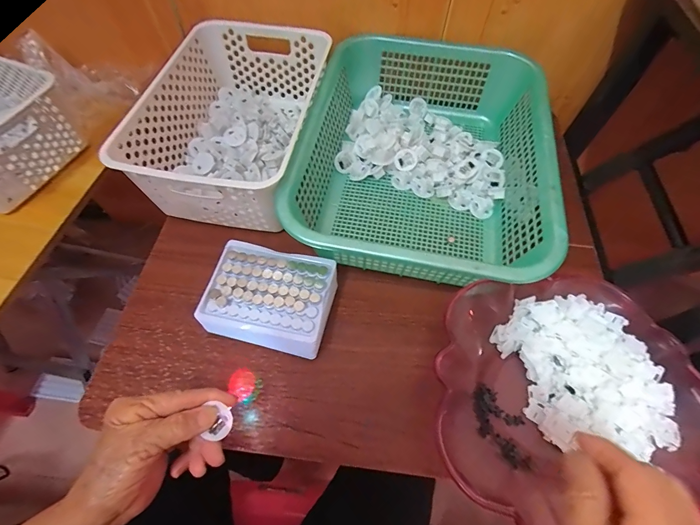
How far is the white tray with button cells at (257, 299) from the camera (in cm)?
38.2
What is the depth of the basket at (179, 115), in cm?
46.2
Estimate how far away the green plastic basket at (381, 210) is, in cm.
44.9
